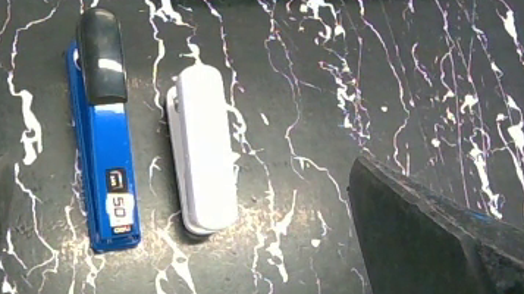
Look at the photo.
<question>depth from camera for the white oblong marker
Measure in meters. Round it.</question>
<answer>0.36 meters</answer>
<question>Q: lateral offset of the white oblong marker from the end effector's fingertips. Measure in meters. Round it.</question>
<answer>0.01 meters right</answer>
